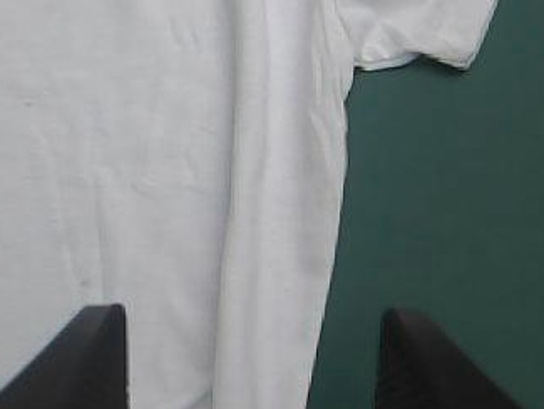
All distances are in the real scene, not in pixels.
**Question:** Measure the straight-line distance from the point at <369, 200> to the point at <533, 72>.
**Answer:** 103 mm

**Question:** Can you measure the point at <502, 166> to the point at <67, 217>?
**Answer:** 209 mm

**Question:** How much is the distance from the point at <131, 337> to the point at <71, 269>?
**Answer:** 44 mm

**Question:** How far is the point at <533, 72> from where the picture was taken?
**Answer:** 408 mm

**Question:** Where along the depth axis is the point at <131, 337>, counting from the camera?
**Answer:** 382 mm

